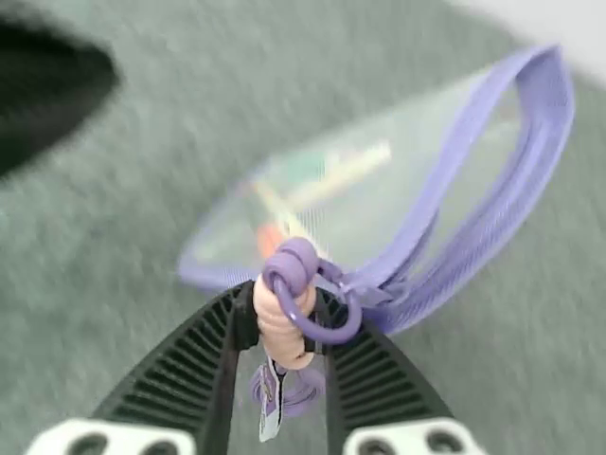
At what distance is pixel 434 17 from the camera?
1.411 feet

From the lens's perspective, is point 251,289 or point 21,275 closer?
point 251,289

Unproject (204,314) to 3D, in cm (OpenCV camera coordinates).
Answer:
(-2.6, 2.5, 11.8)

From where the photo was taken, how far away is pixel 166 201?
30.9 cm

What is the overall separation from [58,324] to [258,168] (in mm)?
170

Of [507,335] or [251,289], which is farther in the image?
[507,335]

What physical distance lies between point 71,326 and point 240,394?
0.363ft

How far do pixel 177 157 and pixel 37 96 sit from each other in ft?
0.643

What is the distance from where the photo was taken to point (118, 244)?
0.291m

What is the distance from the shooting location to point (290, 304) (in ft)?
0.362

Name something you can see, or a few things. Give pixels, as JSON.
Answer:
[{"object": "smooth purple ring", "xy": [327, 331]}]

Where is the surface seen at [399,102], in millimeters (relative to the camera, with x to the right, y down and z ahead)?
(89, -108, 381)

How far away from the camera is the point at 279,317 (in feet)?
0.396

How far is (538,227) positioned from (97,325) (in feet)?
1.140

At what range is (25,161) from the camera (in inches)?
5.62

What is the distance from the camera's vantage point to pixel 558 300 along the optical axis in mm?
346

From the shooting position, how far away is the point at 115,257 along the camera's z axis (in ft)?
0.942

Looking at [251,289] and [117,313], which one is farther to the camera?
[117,313]
